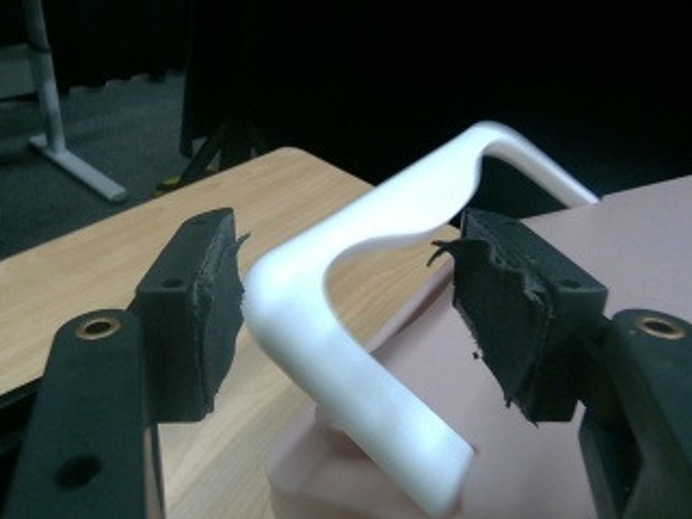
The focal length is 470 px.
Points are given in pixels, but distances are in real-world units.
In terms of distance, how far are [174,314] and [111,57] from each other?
2437 mm

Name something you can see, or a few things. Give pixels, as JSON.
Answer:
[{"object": "handle", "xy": [334, 357]}]

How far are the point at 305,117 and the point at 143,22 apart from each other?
1.407 meters

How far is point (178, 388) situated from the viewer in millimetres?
79

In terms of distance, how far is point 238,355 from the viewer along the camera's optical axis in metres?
0.374

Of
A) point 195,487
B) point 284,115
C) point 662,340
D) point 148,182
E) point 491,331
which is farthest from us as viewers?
point 148,182

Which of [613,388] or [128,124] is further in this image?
[128,124]

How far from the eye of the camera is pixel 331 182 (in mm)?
629

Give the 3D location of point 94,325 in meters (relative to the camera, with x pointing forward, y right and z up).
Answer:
(0.070, -0.039, -0.010)

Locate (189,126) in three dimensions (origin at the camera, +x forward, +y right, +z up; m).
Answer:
(1.429, -0.488, 0.414)

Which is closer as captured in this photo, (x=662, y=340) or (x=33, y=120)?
(x=662, y=340)

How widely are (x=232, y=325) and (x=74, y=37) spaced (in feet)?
7.622

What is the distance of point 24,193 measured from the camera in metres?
1.460

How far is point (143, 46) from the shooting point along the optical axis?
7.125ft

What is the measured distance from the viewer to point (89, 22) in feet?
6.281

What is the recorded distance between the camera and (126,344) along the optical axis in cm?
6.6

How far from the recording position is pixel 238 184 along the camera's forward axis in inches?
22.70
